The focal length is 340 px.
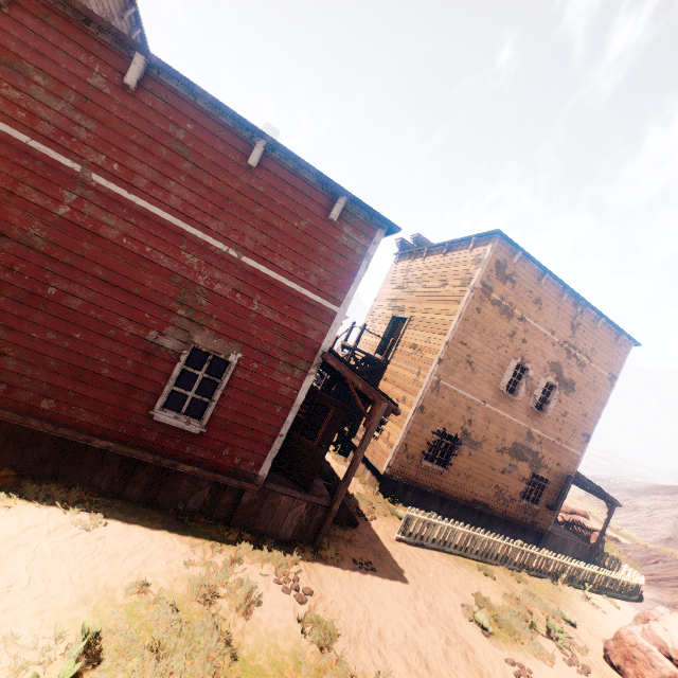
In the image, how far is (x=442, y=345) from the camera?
1307 centimetres

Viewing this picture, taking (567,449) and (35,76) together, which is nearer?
(35,76)

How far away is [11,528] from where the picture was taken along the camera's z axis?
187 inches

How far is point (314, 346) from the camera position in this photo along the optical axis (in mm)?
7105

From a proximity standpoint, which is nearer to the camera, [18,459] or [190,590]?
[190,590]

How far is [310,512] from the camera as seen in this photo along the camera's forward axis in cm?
752

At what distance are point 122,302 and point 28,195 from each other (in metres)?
2.01

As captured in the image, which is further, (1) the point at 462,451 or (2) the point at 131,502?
(1) the point at 462,451

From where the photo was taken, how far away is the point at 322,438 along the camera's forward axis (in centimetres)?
802

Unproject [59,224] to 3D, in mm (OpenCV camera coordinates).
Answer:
(-4471, -1841, 5430)

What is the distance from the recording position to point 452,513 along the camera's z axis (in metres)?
14.3

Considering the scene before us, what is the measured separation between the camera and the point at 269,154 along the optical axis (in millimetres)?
6340

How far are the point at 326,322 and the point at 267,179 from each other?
2.96 m

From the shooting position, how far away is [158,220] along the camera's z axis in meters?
5.87

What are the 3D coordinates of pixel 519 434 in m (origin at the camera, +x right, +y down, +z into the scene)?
(7.95, 4.22, 14.91)

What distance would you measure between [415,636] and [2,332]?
8936 mm

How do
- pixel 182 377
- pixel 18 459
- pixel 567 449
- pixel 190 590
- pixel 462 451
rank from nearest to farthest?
pixel 190 590 → pixel 18 459 → pixel 182 377 → pixel 462 451 → pixel 567 449

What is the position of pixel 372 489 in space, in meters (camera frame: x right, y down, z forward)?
(1.24, 5.60, 12.57)

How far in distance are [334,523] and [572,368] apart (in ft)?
42.9

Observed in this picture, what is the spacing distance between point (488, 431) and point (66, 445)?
1405cm

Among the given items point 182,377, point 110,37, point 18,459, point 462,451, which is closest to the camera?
point 110,37

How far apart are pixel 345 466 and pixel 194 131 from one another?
12868 mm

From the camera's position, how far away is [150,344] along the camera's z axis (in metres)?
6.07
